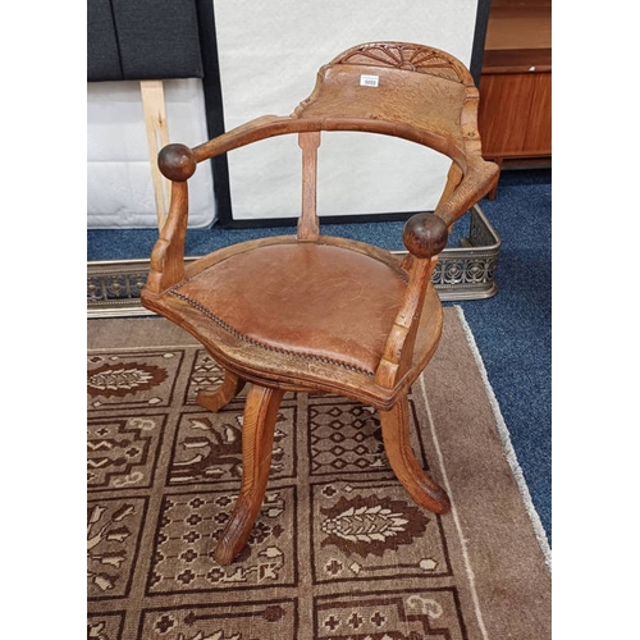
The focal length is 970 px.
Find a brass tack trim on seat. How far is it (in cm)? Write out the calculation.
Pixel: (263, 344)
Endpoints: (170, 293), (373, 375)
Size in the image = √((373 − 170)² + (375 − 293)²) = 219 px
Real size ≈ 40.2 cm
Depth = focal length × real size ÷ size in the image = 970 × 40.2 ÷ 219 = 178.1 cm
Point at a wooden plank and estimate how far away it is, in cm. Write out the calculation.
Pixel: (156, 141)
Endpoints: (151, 81), (161, 227)
Size in the image = √((161 − 151)² + (227 − 81)²) = 146 px
Real size ≈ 40.0 cm
Depth = focal length × real size ÷ size in the image = 970 × 40.0 ÷ 146 = 265.8 cm
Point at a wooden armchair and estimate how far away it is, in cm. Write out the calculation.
Pixel: (327, 277)
Endpoints: (219, 561), (411, 46)
Size in the image = √((411 − 219)² + (561 − 46)²) = 550 px
Real size ≈ 104.0 cm
Depth = focal length × real size ÷ size in the image = 970 × 104.0 ÷ 550 = 183.4 cm
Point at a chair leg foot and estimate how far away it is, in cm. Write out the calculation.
Pixel: (251, 469)
Endpoints: (228, 563), (268, 388)
Size in the image = √((268 − 228)² + (563 − 388)²) = 180 px
Real size ≈ 34.3 cm
Depth = focal length × real size ÷ size in the image = 970 × 34.3 ÷ 180 = 184.8 cm
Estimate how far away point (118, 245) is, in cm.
290.7
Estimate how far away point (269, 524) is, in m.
1.98
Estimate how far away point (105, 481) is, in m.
2.08
